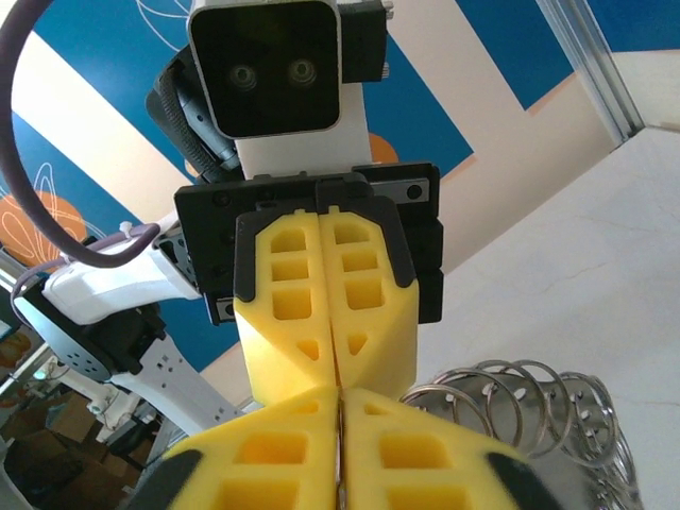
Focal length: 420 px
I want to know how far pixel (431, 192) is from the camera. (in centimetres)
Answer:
approximately 16.7 cm
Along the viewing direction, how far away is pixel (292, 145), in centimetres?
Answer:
approximately 16.1 cm
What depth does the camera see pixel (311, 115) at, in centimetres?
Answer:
approximately 14.1 cm
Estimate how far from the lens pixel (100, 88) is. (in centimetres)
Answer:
approximately 66.4 cm
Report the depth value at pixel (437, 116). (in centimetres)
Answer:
approximately 71.4 cm
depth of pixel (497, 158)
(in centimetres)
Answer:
approximately 75.1 cm
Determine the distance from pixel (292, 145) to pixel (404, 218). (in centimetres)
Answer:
approximately 5.3 cm
